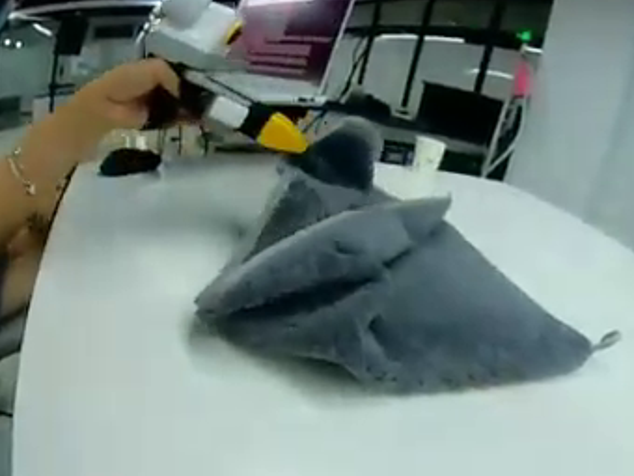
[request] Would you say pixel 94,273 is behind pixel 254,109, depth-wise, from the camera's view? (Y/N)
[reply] N
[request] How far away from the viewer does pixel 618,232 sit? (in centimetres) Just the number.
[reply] 207
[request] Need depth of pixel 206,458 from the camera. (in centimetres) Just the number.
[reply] 16
